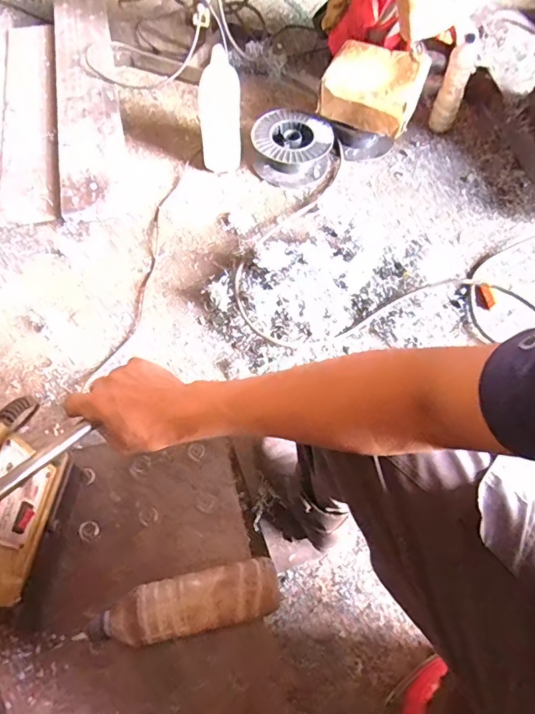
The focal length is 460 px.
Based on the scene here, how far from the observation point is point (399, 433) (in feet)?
1.244

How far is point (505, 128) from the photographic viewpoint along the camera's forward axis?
64.43 inches

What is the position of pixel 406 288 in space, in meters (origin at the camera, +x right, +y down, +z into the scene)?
(0.400, -0.198, 1.318)

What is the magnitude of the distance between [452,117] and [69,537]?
5.882ft

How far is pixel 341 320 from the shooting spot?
128.7 centimetres

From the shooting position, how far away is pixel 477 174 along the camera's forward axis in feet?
5.287

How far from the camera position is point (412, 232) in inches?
57.22

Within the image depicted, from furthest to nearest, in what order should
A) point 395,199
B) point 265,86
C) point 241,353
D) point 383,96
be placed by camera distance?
point 265,86 → point 395,199 → point 383,96 → point 241,353

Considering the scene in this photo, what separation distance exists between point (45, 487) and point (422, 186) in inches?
60.46

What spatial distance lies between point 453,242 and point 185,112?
43.31 inches

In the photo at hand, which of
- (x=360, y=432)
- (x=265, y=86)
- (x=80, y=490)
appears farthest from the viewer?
(x=265, y=86)

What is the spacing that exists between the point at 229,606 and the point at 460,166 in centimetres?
166.5

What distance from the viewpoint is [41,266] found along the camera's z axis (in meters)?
1.369

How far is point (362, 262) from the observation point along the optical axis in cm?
133.3

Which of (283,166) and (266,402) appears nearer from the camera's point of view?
(266,402)

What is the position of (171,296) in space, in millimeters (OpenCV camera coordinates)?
(-276, -173, 1325)

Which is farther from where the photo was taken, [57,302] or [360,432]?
[57,302]

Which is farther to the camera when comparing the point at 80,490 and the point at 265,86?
the point at 265,86

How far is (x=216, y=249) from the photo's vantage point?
1.438 meters

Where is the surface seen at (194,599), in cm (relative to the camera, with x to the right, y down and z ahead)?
(-8.4, 27.9, 52.7)

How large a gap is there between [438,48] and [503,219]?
2.626 feet

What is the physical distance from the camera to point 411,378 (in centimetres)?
36.4

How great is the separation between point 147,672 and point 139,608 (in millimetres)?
100
